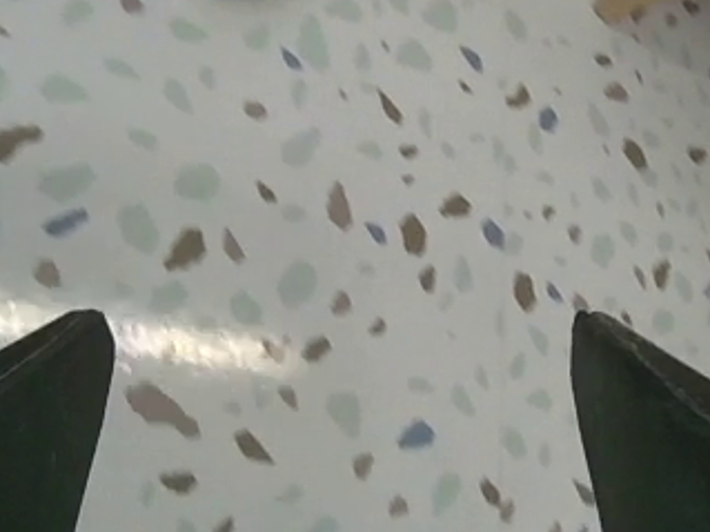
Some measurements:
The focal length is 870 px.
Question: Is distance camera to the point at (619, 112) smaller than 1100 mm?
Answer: yes

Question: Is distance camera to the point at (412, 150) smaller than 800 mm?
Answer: yes

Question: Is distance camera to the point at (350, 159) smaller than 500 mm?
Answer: yes

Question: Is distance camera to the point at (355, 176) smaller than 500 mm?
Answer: yes

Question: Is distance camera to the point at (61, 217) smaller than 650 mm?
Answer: yes

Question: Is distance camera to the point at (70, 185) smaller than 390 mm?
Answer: yes

